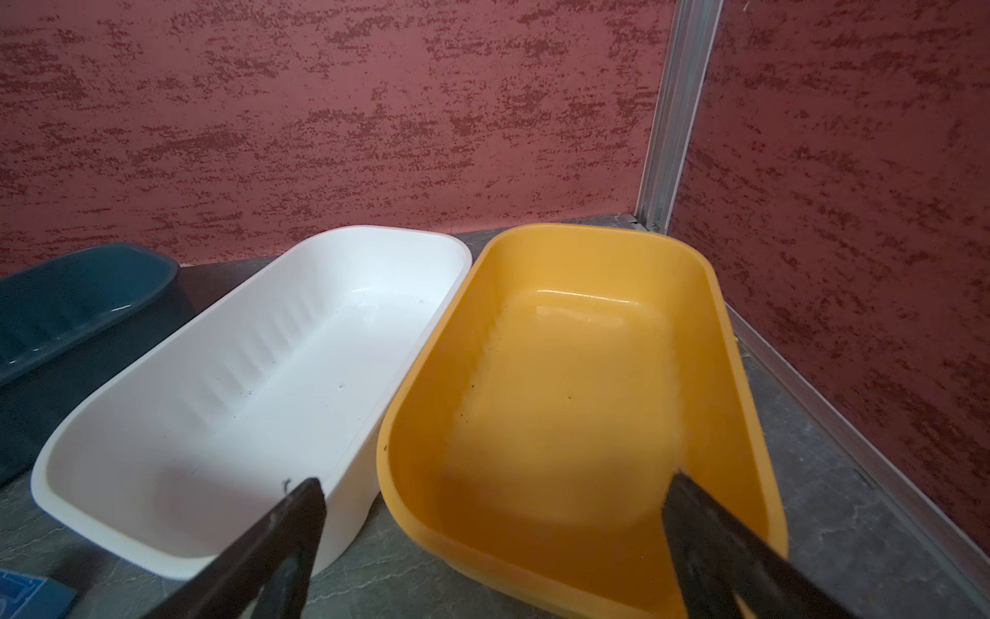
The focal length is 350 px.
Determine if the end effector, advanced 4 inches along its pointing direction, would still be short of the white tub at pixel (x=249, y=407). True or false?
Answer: True.
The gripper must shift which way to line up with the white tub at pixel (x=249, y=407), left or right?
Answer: Left.
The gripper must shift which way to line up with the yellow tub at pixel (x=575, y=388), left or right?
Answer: Right.
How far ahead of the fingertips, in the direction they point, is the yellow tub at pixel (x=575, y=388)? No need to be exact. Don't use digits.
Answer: Five inches.
